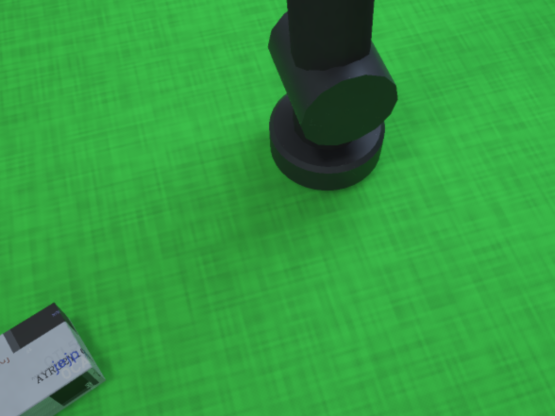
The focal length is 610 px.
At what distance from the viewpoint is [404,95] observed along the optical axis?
0.591m

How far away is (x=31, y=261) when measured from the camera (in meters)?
0.510

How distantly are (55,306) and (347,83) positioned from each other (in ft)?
0.870

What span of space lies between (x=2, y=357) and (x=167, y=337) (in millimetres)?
115

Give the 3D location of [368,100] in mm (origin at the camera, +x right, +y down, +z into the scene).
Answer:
(68, -80, 453)

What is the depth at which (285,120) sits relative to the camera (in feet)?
1.755

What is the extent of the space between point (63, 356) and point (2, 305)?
3.73 inches

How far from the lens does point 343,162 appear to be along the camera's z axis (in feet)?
1.676

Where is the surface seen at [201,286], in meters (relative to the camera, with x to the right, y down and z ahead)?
(-0.061, 0.063, 0.496)

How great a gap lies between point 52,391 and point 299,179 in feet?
0.832

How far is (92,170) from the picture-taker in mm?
555

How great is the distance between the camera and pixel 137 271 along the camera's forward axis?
504 mm

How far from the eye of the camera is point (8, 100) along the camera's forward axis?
1.963ft

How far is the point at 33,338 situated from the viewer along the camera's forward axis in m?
0.439
